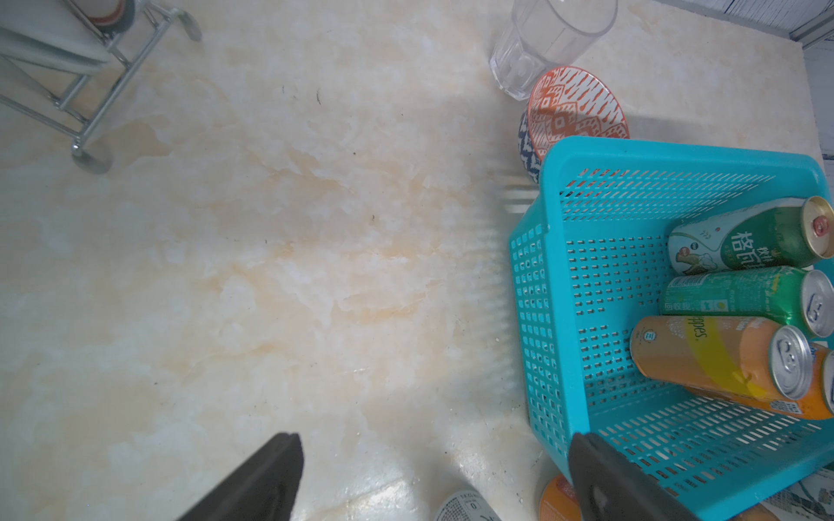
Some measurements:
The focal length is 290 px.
To grasp the orange can at x=748, y=357, the jaws have to slide right.
In the plane perpendicular to the gripper's axis, the tool must move to align with the basket at x=722, y=453 by 26.1 centimeters to the right and 15.9 centimeters down.
Laterally, the green aluminium can at x=710, y=243 lies away from the gripper tips by 29.8 centimeters to the right.
The basket at x=722, y=453 lies ahead of the gripper tips, along the gripper axis, by 9.8 centimeters.
Only counting the approach direction, the orange can at x=748, y=357 is forward of the fingertip plane by 11.0 centimeters.
